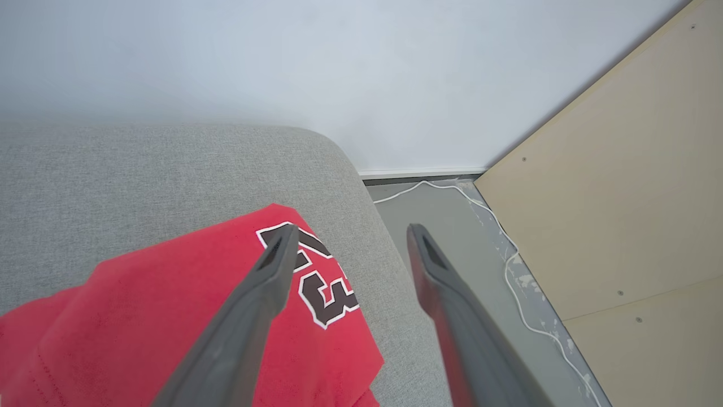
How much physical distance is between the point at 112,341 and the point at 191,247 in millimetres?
63

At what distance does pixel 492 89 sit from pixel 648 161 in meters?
0.398

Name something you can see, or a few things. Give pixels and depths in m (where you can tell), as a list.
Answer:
- garment (170, 317): 0.156 m
- beige panel (622, 187): 0.670 m
- white cable (505, 273)

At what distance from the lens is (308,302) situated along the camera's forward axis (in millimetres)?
201

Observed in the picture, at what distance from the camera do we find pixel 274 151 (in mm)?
355

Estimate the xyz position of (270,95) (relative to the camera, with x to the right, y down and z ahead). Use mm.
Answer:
(-154, -182, 475)

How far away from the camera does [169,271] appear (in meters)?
0.168

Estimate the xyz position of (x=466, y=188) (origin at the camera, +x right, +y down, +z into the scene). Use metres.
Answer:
(0.390, -0.049, 1.028)

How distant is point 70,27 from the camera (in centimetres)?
28.7

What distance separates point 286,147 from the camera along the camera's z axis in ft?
1.216

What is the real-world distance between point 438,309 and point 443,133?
0.766 metres

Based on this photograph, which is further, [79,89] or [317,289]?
[79,89]

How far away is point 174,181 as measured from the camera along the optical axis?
0.268m

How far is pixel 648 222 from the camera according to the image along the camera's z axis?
630 mm

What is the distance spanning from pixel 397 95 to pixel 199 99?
0.373 m

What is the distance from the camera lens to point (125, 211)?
230mm

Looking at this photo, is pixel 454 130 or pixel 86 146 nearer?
pixel 86 146

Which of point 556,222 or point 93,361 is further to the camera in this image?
point 556,222
